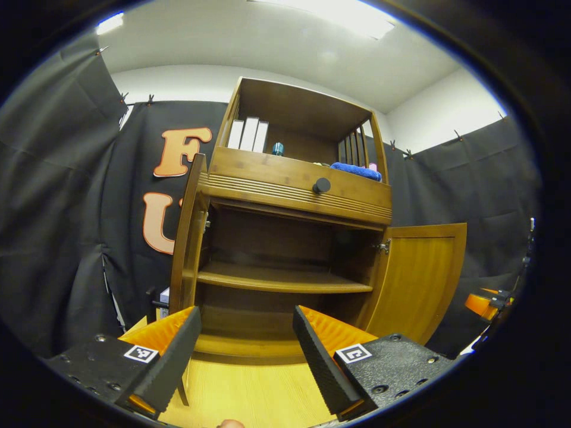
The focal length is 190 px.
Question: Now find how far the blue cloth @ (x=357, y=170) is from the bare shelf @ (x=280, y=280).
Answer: 46.4 centimetres

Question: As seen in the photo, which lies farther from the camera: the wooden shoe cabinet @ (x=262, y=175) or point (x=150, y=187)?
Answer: point (x=150, y=187)

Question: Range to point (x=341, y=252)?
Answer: 78.8 centimetres

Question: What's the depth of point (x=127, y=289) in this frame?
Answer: 68.2 centimetres

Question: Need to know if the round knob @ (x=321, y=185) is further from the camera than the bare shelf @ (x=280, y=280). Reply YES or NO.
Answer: NO

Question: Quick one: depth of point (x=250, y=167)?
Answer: 46.6 centimetres

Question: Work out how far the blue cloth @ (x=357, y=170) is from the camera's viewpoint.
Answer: 58.6 centimetres

